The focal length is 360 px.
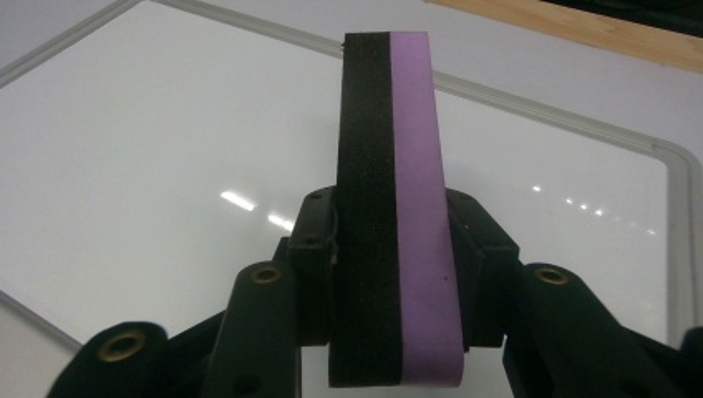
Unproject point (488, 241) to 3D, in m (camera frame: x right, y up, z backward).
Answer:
(0.029, -0.009, -0.074)

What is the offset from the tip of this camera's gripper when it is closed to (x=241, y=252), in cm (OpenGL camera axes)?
(-6.5, -1.9, -7.2)

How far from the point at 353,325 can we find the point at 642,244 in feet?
0.610

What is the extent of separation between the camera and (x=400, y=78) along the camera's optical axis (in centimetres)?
13.1

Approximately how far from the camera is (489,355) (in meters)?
0.158

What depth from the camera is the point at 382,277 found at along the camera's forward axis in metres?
0.086

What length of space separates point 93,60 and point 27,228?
0.480ft

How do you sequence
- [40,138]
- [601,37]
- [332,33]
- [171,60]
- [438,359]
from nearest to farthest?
[438,359] < [40,138] < [171,60] < [332,33] < [601,37]

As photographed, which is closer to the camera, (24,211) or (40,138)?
(24,211)

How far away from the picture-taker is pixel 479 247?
7.3 centimetres

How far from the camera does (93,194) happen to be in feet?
0.670

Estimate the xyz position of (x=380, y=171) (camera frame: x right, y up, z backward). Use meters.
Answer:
(0.009, 0.008, -0.102)

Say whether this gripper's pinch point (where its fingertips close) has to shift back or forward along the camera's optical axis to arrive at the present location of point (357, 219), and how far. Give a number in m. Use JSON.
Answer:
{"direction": "back", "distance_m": 0.019}

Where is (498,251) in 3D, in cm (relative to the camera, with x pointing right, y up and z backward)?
(2.9, -1.0, -7.1)

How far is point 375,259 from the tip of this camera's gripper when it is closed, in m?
0.025

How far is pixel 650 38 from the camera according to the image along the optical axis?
0.334m

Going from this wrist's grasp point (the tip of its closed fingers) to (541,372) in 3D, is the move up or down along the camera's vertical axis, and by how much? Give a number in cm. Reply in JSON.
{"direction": "down", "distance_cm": 1.9}

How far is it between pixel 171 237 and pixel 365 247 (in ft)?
0.457

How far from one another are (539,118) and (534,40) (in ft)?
0.344

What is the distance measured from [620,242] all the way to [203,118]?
256mm

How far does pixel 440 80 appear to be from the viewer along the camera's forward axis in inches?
10.03

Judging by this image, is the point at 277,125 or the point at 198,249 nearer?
the point at 198,249

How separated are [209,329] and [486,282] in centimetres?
5.5

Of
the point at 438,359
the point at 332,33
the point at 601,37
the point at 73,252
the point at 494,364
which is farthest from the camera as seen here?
the point at 601,37

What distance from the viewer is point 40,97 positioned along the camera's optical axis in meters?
0.250

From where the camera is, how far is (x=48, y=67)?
0.266 m
